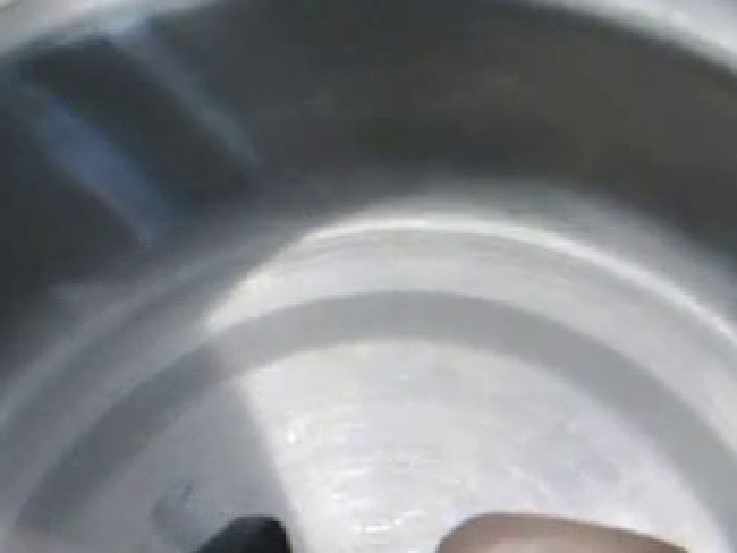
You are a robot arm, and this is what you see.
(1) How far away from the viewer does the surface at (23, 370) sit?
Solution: Approximately 7 inches
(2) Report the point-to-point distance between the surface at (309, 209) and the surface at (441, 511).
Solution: Approximately 2 inches
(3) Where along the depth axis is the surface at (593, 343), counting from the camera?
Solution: Approximately 6 inches
